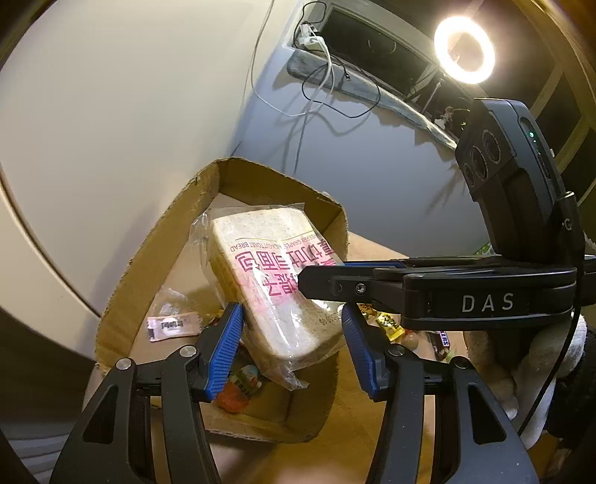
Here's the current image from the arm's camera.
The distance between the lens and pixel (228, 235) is 129 millimeters.
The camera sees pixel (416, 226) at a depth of 795 millimeters.
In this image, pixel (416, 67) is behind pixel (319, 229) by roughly 510 millimeters.
